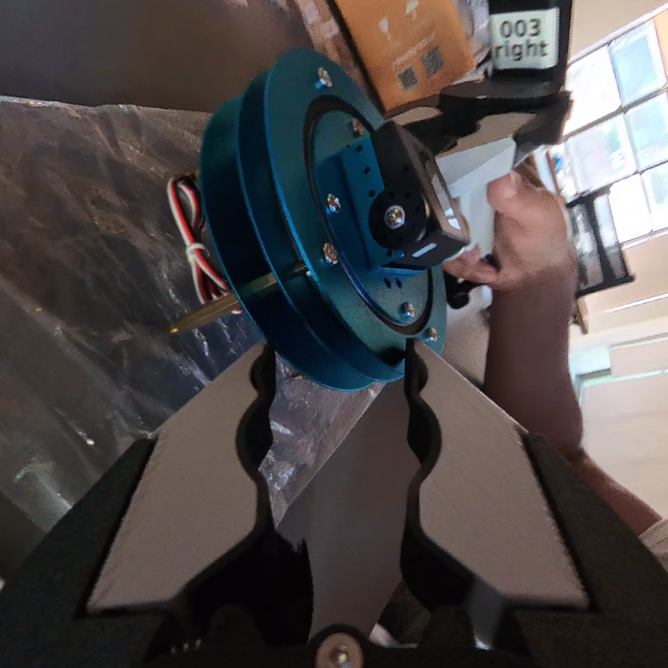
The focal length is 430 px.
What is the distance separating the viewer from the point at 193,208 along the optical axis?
0.587ft

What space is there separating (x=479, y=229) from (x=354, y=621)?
0.729ft

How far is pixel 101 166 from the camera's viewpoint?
0.544 ft

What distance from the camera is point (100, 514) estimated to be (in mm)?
72

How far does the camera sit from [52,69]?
163mm

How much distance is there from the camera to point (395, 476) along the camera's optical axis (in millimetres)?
272

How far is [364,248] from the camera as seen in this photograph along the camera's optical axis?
0.15 metres

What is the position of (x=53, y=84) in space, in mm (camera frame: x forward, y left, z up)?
(162, 96, 84)

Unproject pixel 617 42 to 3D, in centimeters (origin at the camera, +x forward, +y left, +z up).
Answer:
(524.1, -327.2, 329.7)

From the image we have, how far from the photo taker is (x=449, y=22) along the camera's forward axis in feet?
1.26

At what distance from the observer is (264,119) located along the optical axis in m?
0.12

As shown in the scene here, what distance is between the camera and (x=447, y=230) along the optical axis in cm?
13.8

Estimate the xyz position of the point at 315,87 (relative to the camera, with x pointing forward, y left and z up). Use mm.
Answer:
(149, 5, 78)
